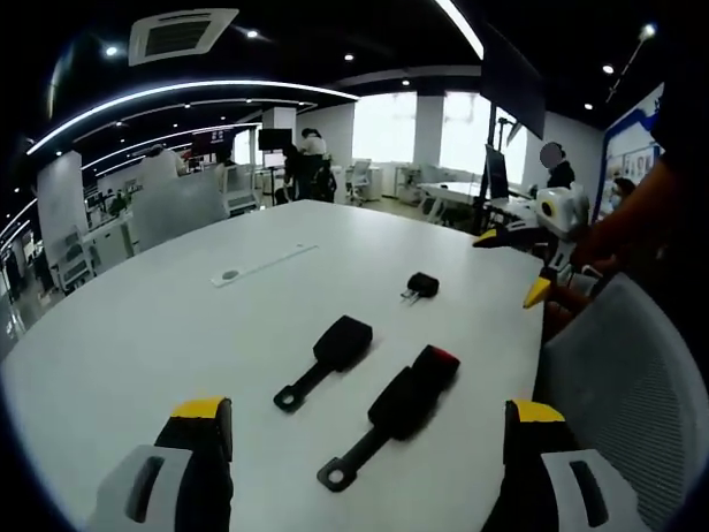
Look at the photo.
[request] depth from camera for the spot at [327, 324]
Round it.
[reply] 0.36 m
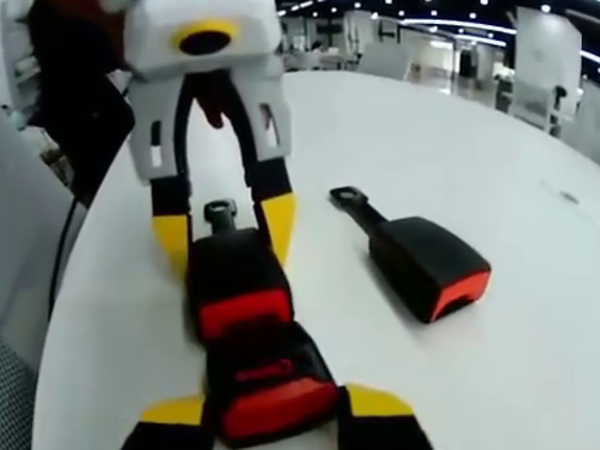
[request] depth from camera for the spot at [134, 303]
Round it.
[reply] 0.16 m
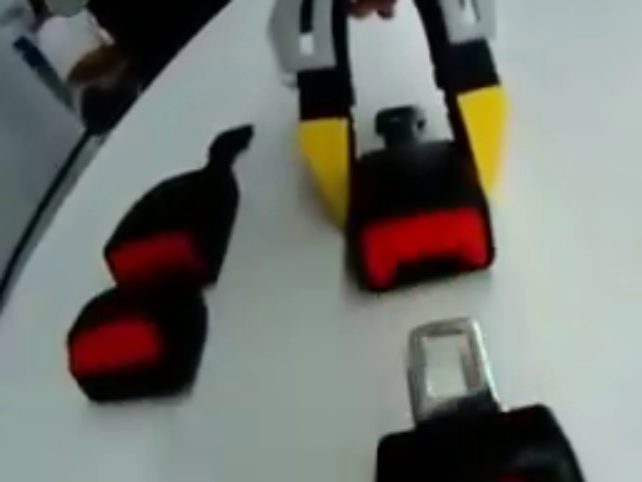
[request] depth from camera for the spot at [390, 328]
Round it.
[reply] 0.18 m
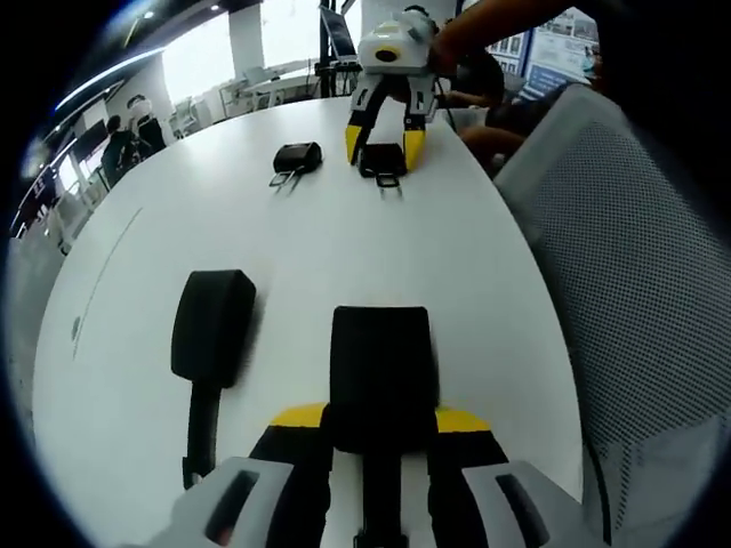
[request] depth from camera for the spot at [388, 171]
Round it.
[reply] 0.23 m
